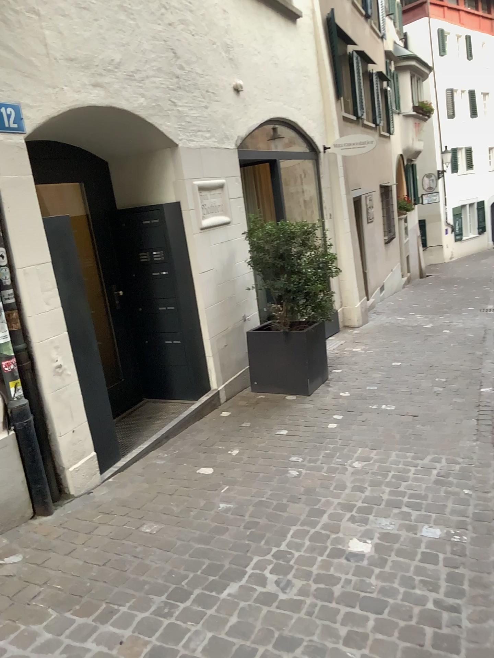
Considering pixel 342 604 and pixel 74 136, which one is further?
pixel 74 136

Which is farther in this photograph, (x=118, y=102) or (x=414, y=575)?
(x=118, y=102)

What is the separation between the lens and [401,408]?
4422 millimetres

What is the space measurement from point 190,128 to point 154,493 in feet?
9.83

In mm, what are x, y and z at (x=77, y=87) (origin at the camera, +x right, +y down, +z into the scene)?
(-1064, -1495, 3414)

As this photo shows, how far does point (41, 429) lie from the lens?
3.18 meters

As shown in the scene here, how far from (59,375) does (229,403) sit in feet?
6.41

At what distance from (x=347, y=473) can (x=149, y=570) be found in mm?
1392

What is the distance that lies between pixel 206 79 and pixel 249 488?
359 cm

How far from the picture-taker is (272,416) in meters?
4.52

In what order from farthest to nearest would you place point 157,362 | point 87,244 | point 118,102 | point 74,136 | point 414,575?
point 157,362
point 87,244
point 74,136
point 118,102
point 414,575

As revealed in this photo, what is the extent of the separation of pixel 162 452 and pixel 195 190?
2.24 m

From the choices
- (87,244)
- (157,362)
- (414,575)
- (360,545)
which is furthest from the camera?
(157,362)

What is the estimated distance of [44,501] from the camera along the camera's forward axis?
3104 millimetres

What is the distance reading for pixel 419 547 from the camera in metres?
2.55

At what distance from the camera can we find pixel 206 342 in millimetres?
4816

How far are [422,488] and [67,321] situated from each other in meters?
2.30

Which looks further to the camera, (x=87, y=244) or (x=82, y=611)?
(x=87, y=244)

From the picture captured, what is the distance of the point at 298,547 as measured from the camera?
2617 millimetres

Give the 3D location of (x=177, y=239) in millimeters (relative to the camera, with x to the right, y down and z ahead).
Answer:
(-587, -735, 4570)

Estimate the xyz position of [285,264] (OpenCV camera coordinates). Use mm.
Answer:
(335, -556, 4883)

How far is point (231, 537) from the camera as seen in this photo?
275 cm

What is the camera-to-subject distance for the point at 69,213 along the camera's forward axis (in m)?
3.63
